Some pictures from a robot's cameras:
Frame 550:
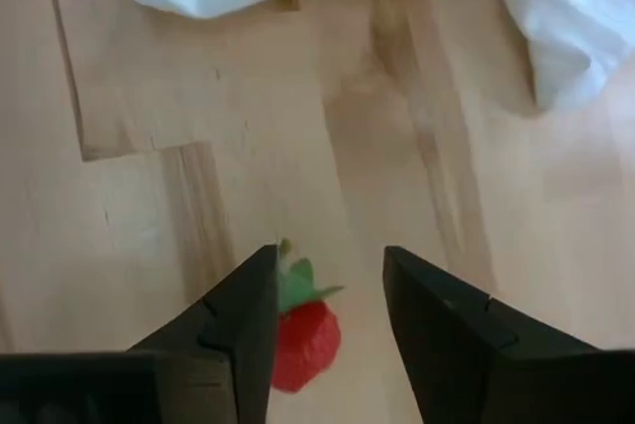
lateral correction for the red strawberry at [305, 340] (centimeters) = left: 1
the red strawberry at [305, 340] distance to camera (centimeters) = 14
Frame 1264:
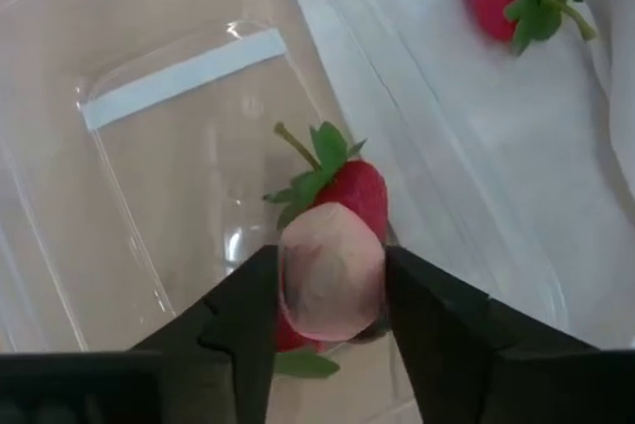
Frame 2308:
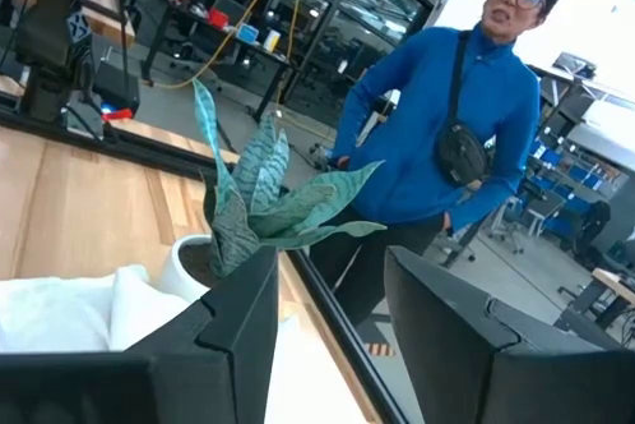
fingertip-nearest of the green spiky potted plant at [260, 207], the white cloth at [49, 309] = green spiky potted plant
